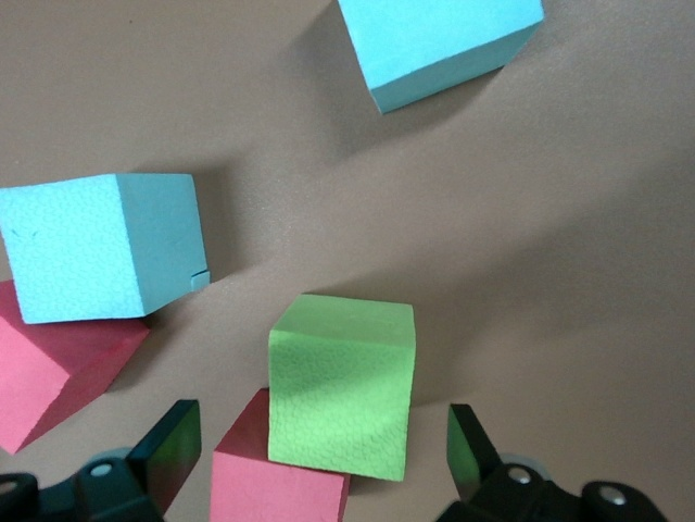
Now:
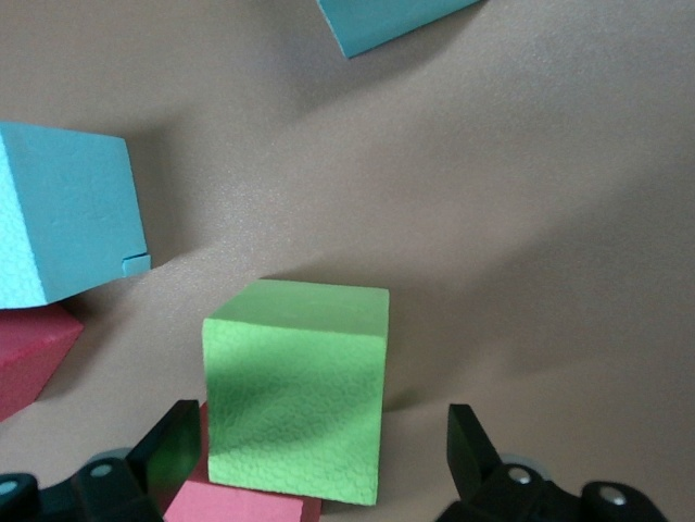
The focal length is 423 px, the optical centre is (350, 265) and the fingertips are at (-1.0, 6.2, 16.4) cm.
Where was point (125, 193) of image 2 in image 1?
[192, 220]
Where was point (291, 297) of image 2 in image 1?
[333, 311]
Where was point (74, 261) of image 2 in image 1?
[161, 280]
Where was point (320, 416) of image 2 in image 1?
[360, 409]
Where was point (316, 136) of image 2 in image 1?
[354, 176]
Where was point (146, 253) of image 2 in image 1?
[206, 270]
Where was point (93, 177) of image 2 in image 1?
[172, 210]
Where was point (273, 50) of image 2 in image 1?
[319, 105]
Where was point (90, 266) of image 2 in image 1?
[171, 284]
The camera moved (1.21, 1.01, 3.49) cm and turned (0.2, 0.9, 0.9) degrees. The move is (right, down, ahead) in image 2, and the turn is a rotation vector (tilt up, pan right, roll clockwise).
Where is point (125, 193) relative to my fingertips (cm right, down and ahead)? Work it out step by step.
In image 1: (192, 220)
Lens distortion: small
Corrected for the turn = (192, 220) rotated by (-0.2, -0.9, -0.9) degrees = (184, 224)
Parallax in x = 184 - 125 = 59 px
Pixels from centre = 184 - 350 = -166 px
Depth = (focal length * move right - pixels from centre * move ahead) / parallax = (423 * 1.21 - (-166) * 3.49) / 59 = (511.83 - (-579.34)) / 59 = 1091.17 / 59 = 18.5 cm
Right of the camera ≈ -10.0 cm
Down from the camera ≈ -3.2 cm
From the fingertips = (right, down, depth) - fingertips = (-10.0, -3.2, 18.5) - (-1.0, 6.2, 16.4) = (-9.0, -9.4, 2.1) cm
Between the fingers? no
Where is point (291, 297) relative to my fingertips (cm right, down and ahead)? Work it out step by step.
In image 1: (333, 311)
Lens distortion: small
Corrected for the turn = (333, 311) rotated by (-0.2, -0.9, -0.9) degrees = (327, 313)
Parallax in x = 327 - 291 = 36 px
Pixels from centre = 327 - 350 = -23 px
Depth = (focal length * move right - pixels from centre * move ahead) / parallax = (423 * 1.21 - (-23) * 3.49) / 36 = (511.83 - (-80.27)) / 36 = 592.1 / 36 = 16.4 cm
Right of the camera = (x - centre x) * depth / focal length = (291 - 350) * 16.4 / 423 = -2.3 cm
Down from the camera = (y - centre y) * depth / focal length = (297 - 265) * 16.4 / 423 = 1.2 cm
From the fingertips = (right, down, depth) - fingertips = (-2.3, 1.2, 16.4) - (-1.0, 6.2, 16.4) = (-1.3, -5.0, 0.0) cm
Between the fingers? no
